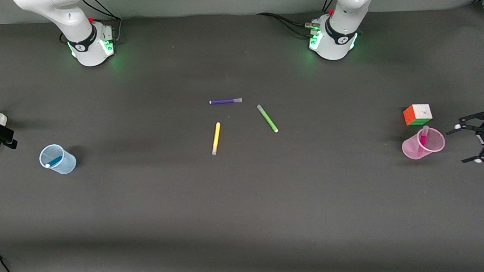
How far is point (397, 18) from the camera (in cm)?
128.9
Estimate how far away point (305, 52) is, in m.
1.242
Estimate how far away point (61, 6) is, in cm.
103.9
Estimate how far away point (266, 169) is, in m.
1.074
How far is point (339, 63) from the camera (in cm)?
121.7
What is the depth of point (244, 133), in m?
1.128
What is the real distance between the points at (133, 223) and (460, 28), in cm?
157.7
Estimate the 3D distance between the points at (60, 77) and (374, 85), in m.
1.309
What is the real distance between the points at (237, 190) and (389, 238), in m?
0.528
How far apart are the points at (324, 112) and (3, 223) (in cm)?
126.3
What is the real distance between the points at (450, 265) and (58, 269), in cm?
127.8
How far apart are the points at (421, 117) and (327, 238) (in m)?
0.568
